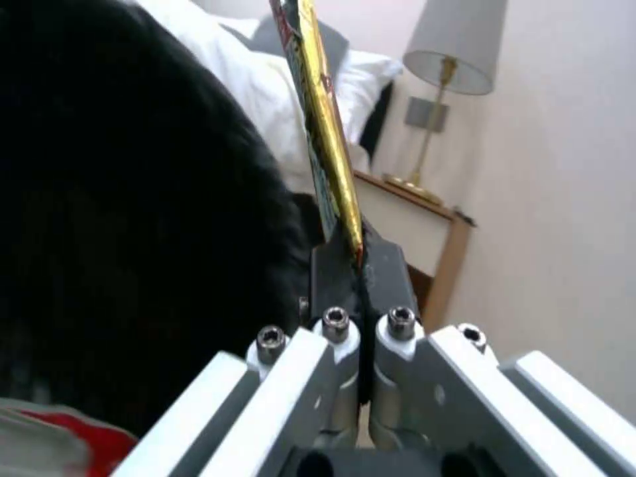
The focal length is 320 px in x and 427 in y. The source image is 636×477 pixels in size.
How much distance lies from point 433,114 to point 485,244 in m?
0.42

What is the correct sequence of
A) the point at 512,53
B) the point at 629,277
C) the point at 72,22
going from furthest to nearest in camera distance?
the point at 512,53 > the point at 629,277 > the point at 72,22

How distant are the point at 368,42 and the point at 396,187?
656 millimetres

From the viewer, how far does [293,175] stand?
96.1 centimetres

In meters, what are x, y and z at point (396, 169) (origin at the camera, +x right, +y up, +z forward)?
(0.348, 0.236, 1.435)

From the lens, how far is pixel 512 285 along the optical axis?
117.6 cm

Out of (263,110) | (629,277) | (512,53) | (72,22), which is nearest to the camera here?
(72,22)

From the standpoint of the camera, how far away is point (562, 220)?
110.3cm

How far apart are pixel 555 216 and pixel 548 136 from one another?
0.22 metres

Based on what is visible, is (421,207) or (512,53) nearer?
(421,207)

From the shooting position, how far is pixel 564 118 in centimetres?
111.6

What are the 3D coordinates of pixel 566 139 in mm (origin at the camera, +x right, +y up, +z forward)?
(862, 263, 1110)

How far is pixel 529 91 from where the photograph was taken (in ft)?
3.87

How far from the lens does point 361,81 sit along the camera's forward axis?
4.435ft

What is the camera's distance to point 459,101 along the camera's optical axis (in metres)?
1.32

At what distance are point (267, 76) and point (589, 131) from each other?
3.523 ft

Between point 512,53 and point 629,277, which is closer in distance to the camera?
point 629,277

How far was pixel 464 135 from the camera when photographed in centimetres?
129.8

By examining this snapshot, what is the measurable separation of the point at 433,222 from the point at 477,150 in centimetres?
42.9

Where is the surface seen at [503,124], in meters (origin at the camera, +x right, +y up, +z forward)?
(0.706, 0.333, 1.224)

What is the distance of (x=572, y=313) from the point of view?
1073mm

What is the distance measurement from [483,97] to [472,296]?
1.937 ft
